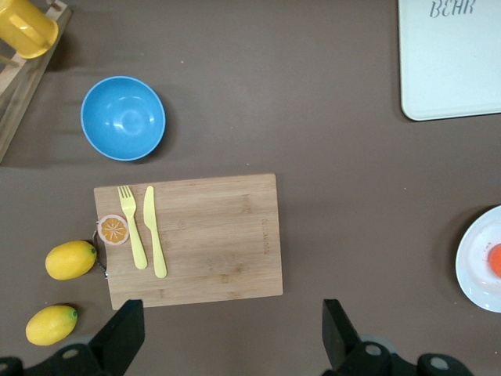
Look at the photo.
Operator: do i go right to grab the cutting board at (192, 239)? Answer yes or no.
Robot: No
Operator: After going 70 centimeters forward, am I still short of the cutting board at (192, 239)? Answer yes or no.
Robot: No
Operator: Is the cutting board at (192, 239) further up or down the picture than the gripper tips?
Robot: Up
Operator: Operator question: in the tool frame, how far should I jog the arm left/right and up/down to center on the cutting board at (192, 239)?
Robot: Left: 10.3 centimeters, then down: 6.2 centimeters
